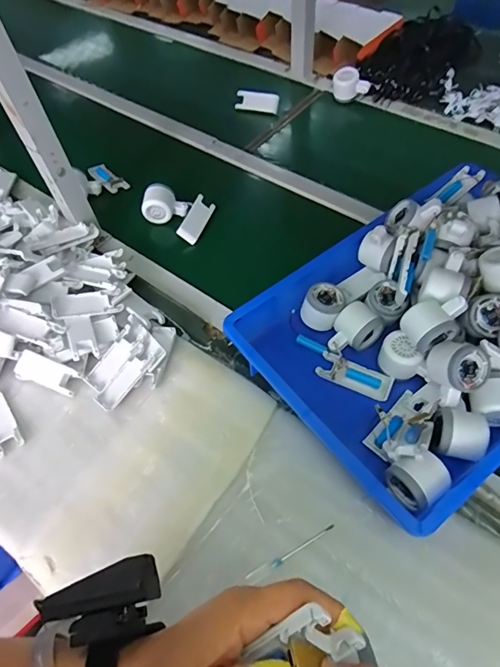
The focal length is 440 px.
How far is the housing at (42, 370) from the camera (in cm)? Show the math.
Edges: (19, 357), (78, 378)
Physical size ≈ 9.5 cm
Size in the image = √((78 − 19)² + (378 − 357)²) = 63 px
Distance from the camera = focal length × physical size ÷ size in the image = 440 × 9.5 ÷ 63 = 66.3 cm
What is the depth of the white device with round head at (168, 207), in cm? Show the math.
Edges: (144, 191), (206, 225)
Physical size ≈ 13.4 cm
Size in the image = √((206 − 144)² + (225 − 191)²) = 71 px
Distance from the camera = focal length × physical size ÷ size in the image = 440 × 13.4 ÷ 71 = 83.0 cm
